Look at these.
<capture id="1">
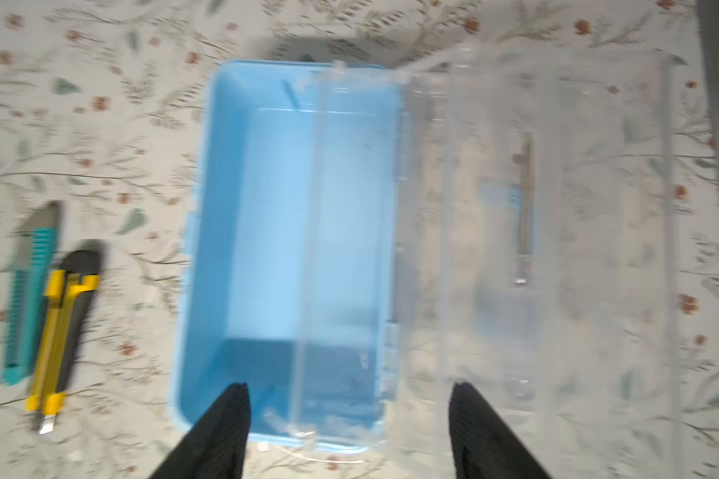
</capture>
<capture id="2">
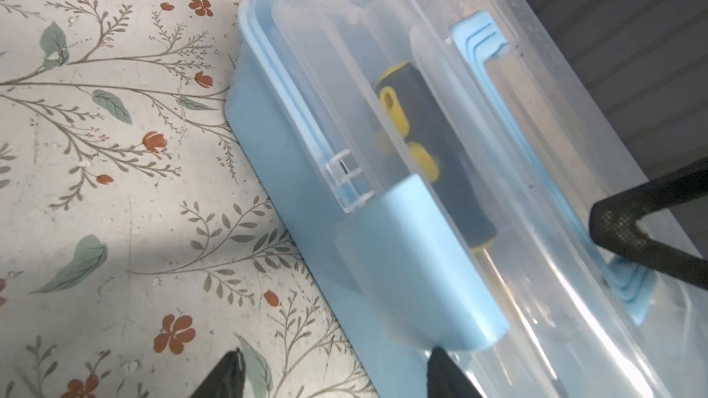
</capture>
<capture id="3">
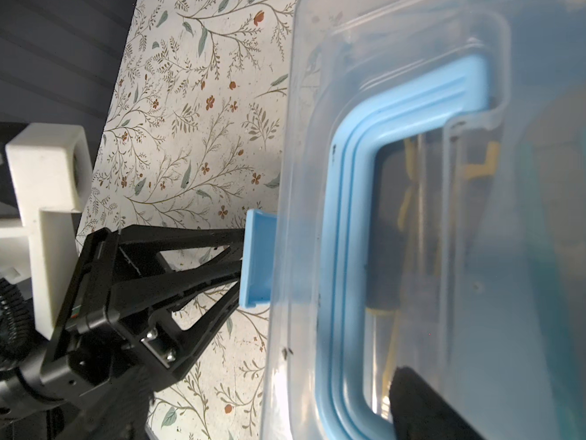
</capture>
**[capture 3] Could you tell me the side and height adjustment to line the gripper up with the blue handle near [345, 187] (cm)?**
right by 2.8 centimeters and up by 4.8 centimeters

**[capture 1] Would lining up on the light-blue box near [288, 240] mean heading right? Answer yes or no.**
no

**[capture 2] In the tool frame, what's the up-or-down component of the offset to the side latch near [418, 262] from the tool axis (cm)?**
up by 2.9 centimeters

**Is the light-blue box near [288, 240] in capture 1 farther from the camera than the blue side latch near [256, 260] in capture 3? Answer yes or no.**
yes

